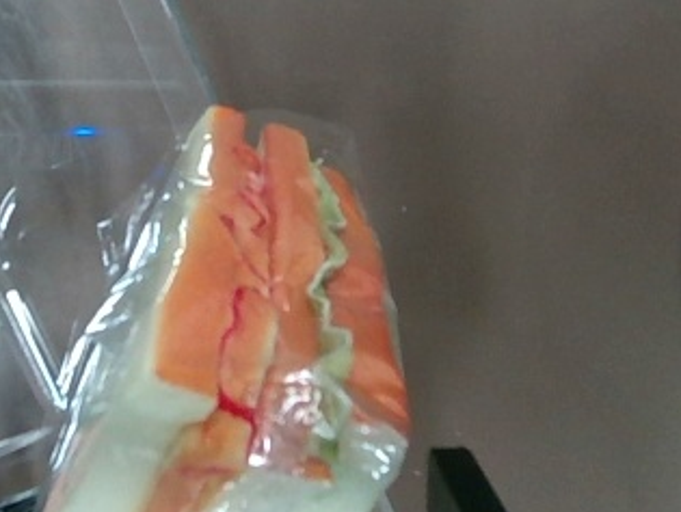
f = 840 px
Along the viewing direction, how far away is the sandwich seen at <247, 387>, in inches? -> 5.3 inches
Along the viewing direction, how far away is pixel <163, 5>, in inches? -> 14.0 inches
Along the viewing direction, how far away is pixel <532, 435>, in inches? -> 17.3 inches
Along the viewing direction, how far away is pixel <254, 415>, in inches? -> 5.3 inches
Along the viewing direction, how far away is pixel <3, 504>, in inches? -> 10.9 inches
Along the viewing direction, how far away is pixel <273, 163>, in inches? -> 8.0 inches
I'm wondering how far pixel <163, 5> is from the sandwich seen at <247, 387>. I need it in inches. -> 10.4 inches
